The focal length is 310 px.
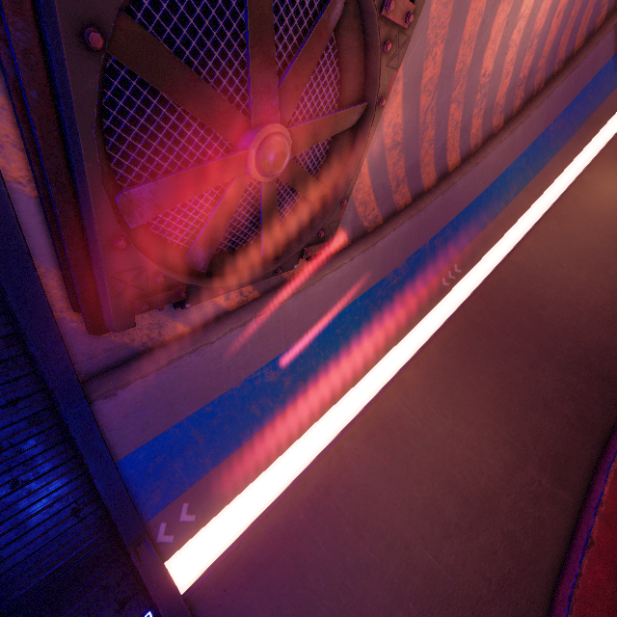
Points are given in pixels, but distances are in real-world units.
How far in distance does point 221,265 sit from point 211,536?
650 centimetres

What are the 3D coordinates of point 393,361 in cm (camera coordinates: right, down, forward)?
(330, 203, 1193)

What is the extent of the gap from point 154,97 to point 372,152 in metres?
6.59

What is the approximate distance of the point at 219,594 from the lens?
656 cm

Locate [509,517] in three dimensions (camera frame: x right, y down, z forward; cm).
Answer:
(574, 596, 881)

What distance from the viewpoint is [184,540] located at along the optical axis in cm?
680

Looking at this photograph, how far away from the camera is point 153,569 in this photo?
6008 mm

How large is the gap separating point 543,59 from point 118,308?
1951 cm

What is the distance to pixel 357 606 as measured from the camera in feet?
23.0

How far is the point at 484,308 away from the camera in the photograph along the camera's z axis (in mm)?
13336

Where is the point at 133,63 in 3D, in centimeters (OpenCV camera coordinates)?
(-184, -258, 324)

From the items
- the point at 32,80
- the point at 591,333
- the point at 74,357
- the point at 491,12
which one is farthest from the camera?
the point at 591,333

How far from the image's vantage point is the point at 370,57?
5348 millimetres

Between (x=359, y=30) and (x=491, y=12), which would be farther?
(x=491, y=12)

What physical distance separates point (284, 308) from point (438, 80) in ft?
26.6

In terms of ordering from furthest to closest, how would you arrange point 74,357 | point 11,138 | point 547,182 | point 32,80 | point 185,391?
1. point 547,182
2. point 185,391
3. point 74,357
4. point 11,138
5. point 32,80

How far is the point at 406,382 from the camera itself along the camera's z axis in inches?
435

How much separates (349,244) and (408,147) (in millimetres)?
3650

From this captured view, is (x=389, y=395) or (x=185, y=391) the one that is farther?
(x=389, y=395)

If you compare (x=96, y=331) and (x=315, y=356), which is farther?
(x=315, y=356)

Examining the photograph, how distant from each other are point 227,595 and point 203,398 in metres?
4.12

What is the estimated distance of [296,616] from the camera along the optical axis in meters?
6.64

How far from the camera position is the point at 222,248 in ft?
20.8
